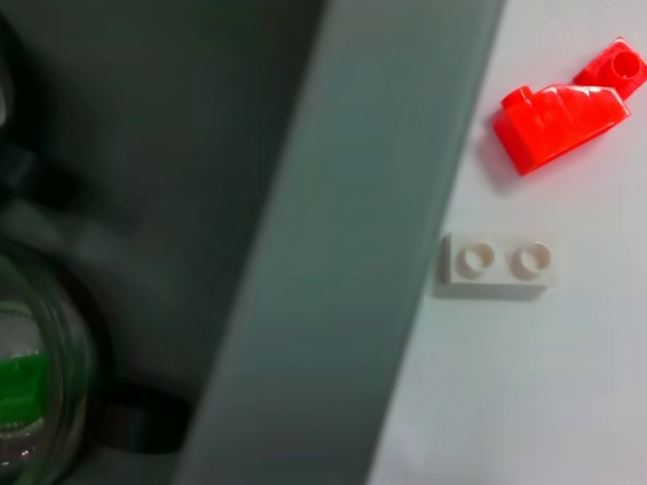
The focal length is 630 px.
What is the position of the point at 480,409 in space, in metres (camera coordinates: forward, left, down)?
(0.191, -0.047, 0.051)

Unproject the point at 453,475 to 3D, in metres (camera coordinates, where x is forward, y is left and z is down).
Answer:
(0.189, -0.039, 0.070)

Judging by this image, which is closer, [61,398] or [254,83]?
[61,398]

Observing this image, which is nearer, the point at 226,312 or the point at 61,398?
the point at 61,398

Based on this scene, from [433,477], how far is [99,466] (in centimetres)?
9.9

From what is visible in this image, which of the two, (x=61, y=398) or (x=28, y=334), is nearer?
(x=61, y=398)

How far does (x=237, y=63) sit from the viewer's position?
20.1 centimetres

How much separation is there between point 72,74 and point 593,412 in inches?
7.54

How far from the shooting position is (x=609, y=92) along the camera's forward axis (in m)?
0.189

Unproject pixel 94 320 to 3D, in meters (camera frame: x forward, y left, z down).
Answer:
(0.166, 0.060, 0.021)

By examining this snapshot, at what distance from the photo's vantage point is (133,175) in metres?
0.197

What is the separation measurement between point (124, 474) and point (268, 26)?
14.4cm

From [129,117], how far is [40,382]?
0.275 feet

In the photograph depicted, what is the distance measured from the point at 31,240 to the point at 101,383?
6.2cm

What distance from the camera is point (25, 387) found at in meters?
0.171

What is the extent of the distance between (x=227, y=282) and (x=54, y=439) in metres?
0.068

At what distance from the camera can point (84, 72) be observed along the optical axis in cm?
20.1

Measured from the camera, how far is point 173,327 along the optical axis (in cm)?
19.1

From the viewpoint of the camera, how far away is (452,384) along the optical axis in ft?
0.632

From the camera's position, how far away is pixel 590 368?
0.192 meters

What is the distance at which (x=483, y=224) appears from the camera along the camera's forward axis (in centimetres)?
19.8
